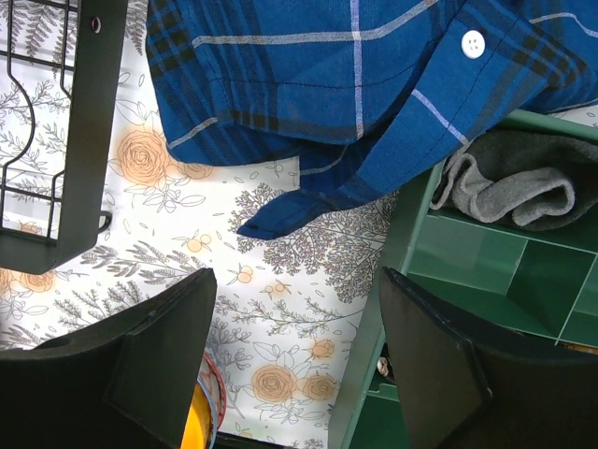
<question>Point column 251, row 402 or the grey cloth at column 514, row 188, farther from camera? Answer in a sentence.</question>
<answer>Depth comparison of point column 251, row 402 and the grey cloth at column 514, row 188: the farther is point column 251, row 402.</answer>
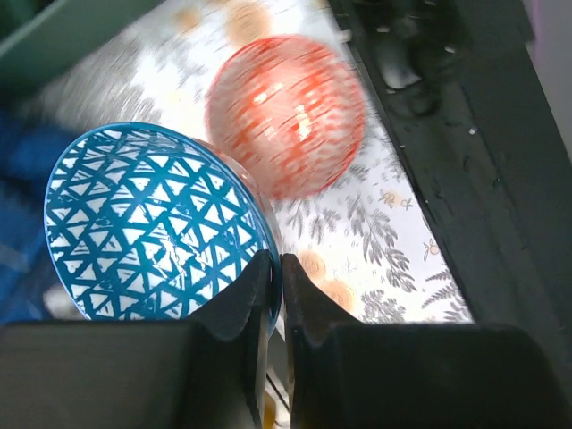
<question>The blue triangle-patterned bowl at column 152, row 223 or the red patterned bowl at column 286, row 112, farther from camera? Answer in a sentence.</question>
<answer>Depth comparison of the blue triangle-patterned bowl at column 152, row 223 and the red patterned bowl at column 286, row 112: the farther is the red patterned bowl.</answer>
